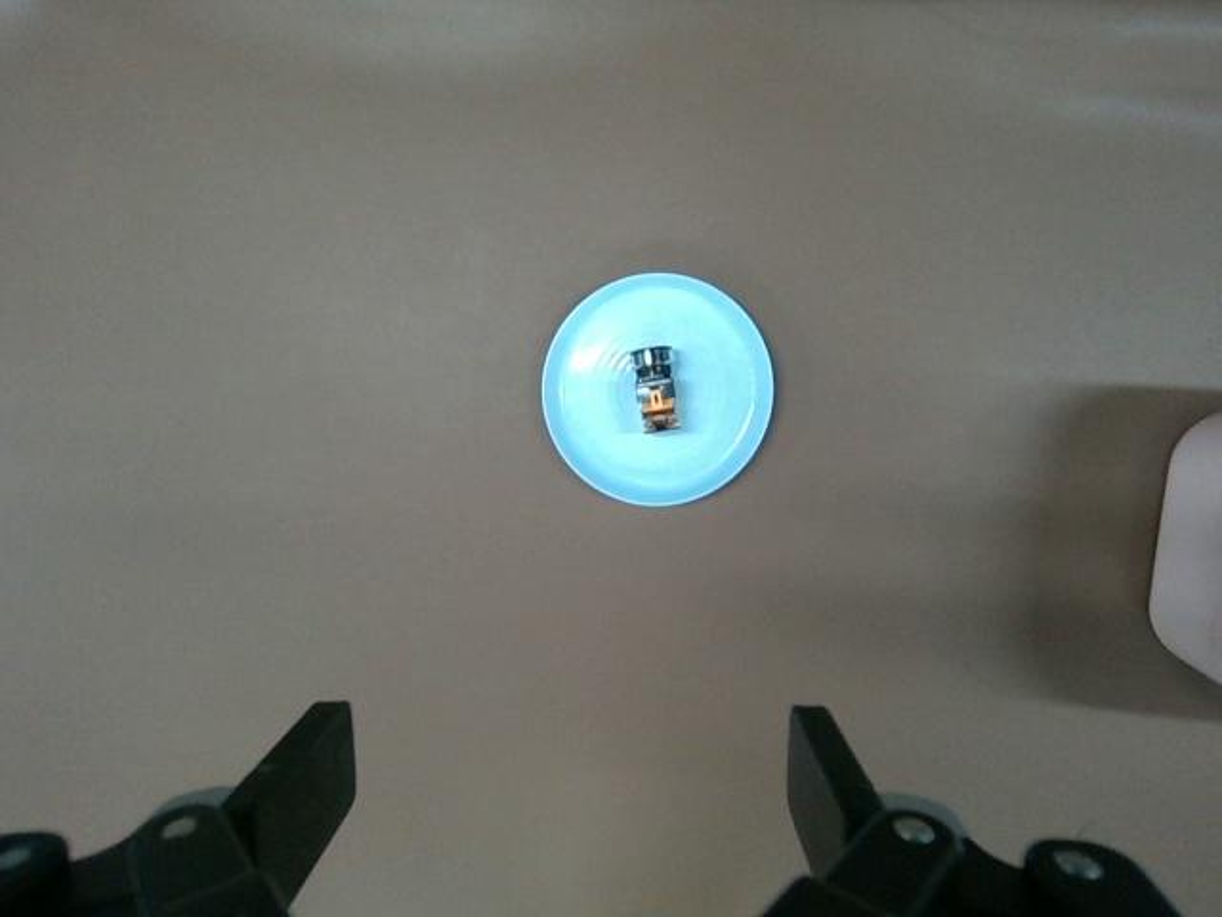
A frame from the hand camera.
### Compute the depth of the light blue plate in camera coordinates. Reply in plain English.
The light blue plate appears at a camera distance of 59.5 centimetres.

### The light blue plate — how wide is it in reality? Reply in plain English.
Edge to edge, the light blue plate spans 18.5 centimetres.

